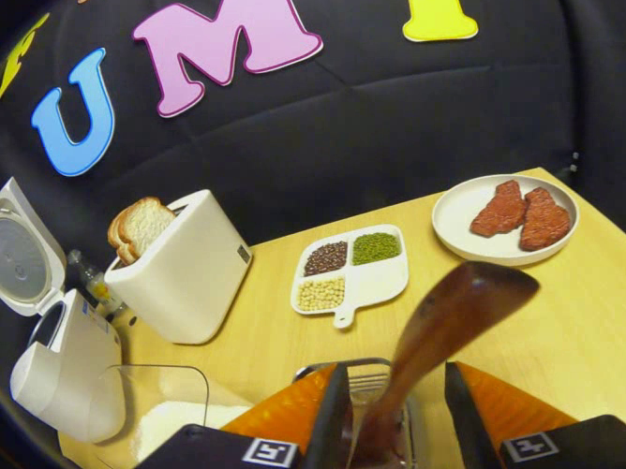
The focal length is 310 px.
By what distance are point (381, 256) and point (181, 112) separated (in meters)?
0.498

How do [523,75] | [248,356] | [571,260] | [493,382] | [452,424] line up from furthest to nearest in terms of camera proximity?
[523,75], [248,356], [571,260], [452,424], [493,382]

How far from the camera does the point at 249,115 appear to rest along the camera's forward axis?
51.6 centimetres

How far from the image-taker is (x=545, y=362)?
0.170 metres

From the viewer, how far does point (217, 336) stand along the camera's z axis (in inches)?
15.40

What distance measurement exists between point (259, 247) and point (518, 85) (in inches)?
24.67

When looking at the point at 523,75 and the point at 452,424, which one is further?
the point at 523,75

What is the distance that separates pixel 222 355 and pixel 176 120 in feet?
1.611

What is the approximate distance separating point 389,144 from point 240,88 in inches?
12.24

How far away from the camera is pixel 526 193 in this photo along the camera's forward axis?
1.098 feet

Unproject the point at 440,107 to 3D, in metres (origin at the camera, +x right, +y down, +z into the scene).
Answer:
(0.223, -0.273, 0.472)

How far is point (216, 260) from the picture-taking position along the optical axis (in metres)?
0.428

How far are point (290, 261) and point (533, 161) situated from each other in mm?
559

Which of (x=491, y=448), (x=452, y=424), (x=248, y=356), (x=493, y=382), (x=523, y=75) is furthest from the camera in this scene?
(x=523, y=75)

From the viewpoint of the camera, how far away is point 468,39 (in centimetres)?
39.0

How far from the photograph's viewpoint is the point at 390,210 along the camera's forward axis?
1.585 feet

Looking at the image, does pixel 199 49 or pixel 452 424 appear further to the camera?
pixel 199 49

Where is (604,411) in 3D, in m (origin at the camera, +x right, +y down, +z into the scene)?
(0.203, 0.160, 0.102)

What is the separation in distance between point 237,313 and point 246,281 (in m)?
0.073

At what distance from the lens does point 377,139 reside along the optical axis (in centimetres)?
52.1

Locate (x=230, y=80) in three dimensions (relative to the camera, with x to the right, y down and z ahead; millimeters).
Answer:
(-176, -319, 479)

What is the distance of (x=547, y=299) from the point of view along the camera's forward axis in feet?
0.711

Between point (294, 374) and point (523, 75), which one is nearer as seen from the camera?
point (294, 374)
